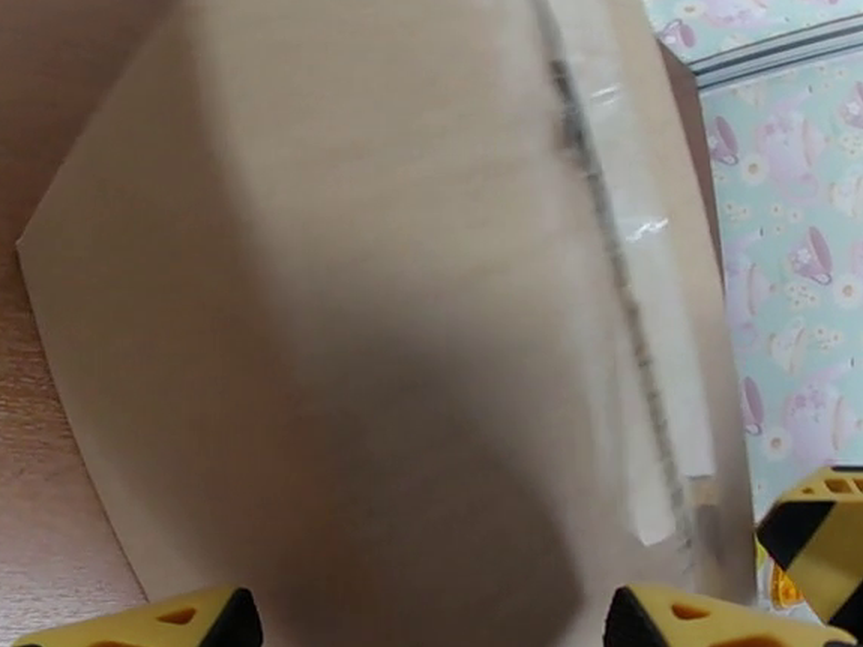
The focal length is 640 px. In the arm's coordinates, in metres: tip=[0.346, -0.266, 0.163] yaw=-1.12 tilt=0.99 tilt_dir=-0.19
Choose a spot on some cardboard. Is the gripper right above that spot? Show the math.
Cardboard: at (329, 303)
Where the gripper would land: (453, 607)
Offset right in the image ≈ -0.031 m
Offset up in the image ≈ 0.042 m
Image right, in the arm's axes = (cos(yaw), sin(yaw)) = (cos(-1.12), sin(-1.12)) = (0.436, -0.900)
Image up, in the arm's axes = (-sin(yaw), cos(yaw)) = (0.900, 0.436)
Move = offset right × image right + offset up × image up = -0.031 × (0.436, -0.900) + 0.042 × (0.900, 0.436) = (0.024, 0.046) m
Goal = tip + move = (0.346, -0.266) + (0.024, 0.046) = (0.370, -0.220) m
Distance to move = √(0.024² + 0.046²) = 0.052 m
Lined up (within 0.02 m)? 0.052 ≥ 0.02, so no
